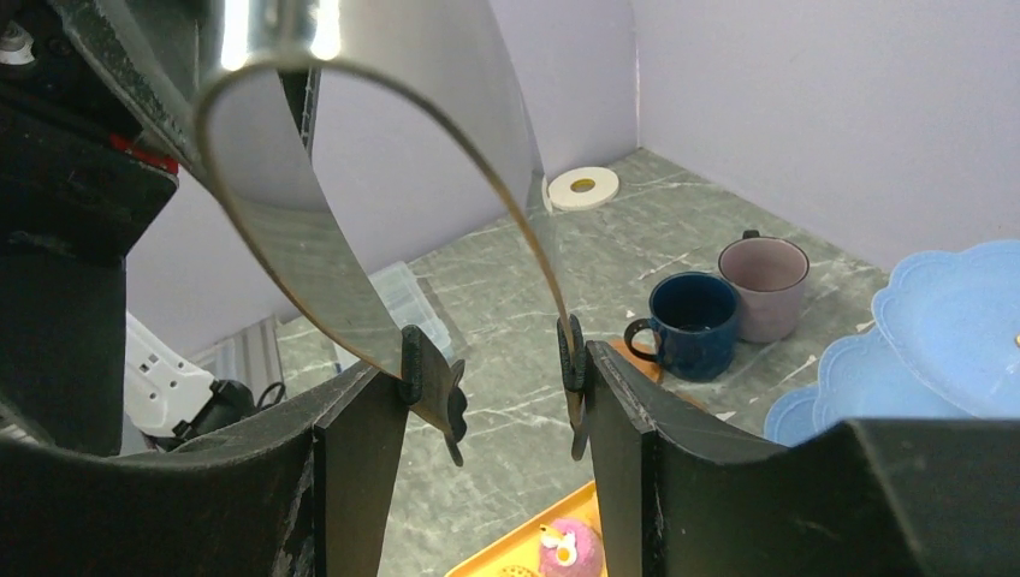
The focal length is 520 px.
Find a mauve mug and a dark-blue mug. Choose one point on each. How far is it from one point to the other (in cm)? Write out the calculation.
Mauve mug: pixel (763, 263), depth: about 58.8 cm
Dark-blue mug: pixel (692, 301), depth: about 58.5 cm
Offset across the image: about 9.2 cm
Depth offset = 58.8 - 58.5 = 0.3 cm
Total distance = sqrt(offset across the image^2 + depth offset^2) = sqrt(9.2^2 + 0.3^2) = 9.2 cm
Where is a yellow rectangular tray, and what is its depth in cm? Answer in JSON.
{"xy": [515, 549], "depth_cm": 47.3}
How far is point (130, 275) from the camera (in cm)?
70.5
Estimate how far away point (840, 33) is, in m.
0.552
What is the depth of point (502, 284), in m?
0.761
